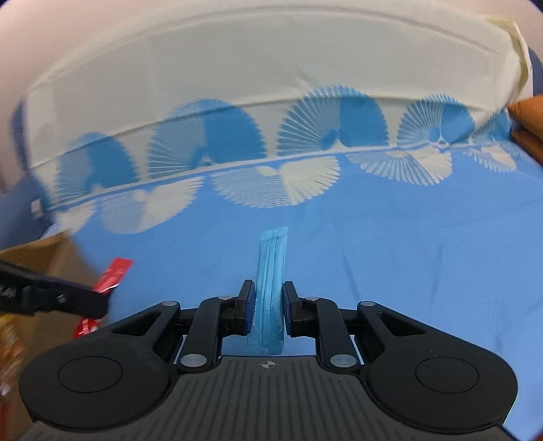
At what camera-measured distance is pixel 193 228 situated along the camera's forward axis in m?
0.43

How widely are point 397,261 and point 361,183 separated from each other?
192 millimetres

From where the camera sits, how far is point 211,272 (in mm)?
354

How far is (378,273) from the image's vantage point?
1.012 ft

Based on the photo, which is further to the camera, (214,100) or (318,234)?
(214,100)

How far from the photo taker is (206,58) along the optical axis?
42.9 cm

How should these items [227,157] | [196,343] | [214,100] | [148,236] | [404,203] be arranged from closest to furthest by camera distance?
[196,343] < [404,203] < [148,236] < [214,100] < [227,157]

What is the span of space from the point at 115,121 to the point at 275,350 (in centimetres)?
58.3

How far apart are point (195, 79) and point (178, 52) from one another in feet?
0.25

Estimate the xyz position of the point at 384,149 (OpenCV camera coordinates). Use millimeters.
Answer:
(274, -185, 542)

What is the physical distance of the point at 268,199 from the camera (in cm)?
46.1

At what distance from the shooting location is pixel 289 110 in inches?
19.74

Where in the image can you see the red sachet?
[114,275]

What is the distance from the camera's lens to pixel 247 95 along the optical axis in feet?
1.57

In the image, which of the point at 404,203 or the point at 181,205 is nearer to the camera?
the point at 404,203

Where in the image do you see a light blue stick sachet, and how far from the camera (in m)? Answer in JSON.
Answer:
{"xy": [272, 258], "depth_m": 0.152}

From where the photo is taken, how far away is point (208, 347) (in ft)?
0.20

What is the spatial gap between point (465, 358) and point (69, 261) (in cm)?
37.5

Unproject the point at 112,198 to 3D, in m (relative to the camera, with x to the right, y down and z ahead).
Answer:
(-0.389, -0.071, 0.544)
